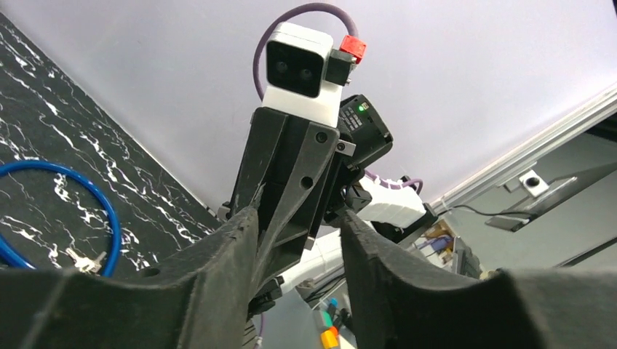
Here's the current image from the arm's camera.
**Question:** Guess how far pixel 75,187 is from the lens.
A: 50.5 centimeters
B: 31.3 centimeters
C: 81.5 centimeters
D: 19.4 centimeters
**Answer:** A

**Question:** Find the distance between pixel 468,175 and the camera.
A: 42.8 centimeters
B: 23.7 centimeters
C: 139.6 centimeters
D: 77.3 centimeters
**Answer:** D

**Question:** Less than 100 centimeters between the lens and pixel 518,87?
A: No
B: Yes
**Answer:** B

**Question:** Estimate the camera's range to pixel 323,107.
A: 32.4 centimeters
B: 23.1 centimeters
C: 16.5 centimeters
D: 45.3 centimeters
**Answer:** B

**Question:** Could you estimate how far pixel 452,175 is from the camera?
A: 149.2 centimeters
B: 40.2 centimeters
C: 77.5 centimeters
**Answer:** C

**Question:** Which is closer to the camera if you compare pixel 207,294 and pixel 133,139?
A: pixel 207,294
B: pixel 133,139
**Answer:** A

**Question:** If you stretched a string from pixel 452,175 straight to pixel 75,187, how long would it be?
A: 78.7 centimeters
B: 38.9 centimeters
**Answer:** A

